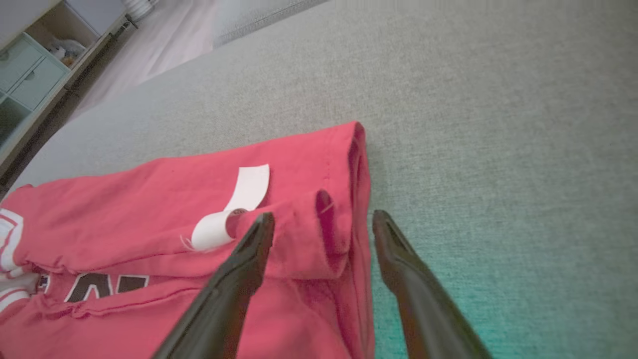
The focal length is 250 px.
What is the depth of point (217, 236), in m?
0.123
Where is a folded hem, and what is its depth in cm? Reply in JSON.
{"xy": [344, 199], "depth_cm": 11.4}
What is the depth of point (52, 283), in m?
0.177
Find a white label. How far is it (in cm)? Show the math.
Location: (239, 199)
Edges: (200, 251), (265, 164)
Span in pixels = √((265 - 200)² + (251 - 164)²) = 109 px
Real span ≈ 5.9 cm
Depth = focal length × real span / span in pixels = 250 × 5.9 / 109 = 13.5 cm
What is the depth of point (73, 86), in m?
1.984
